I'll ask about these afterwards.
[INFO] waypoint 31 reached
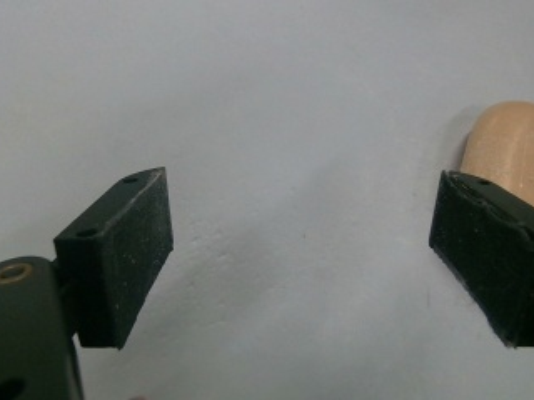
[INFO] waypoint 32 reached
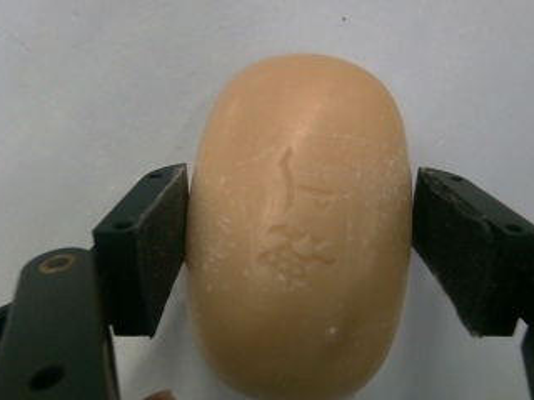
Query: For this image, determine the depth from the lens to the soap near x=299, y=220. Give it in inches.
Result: Approximately 3.1 in
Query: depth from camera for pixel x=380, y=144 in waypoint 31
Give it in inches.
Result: Approximately 6.9 in
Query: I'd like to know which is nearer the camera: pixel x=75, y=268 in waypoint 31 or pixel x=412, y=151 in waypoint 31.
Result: Pixel x=75, y=268 in waypoint 31
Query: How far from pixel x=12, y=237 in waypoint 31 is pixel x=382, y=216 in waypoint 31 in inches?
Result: Approximately 5.8 in
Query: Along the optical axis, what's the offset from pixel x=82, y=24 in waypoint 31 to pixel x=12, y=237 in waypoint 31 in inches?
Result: Approximately -1.9 in
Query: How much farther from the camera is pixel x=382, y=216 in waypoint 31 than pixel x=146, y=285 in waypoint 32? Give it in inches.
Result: 3.3 in
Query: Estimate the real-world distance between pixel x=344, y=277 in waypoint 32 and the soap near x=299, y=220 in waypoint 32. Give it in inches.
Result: Approximately 0.6 in
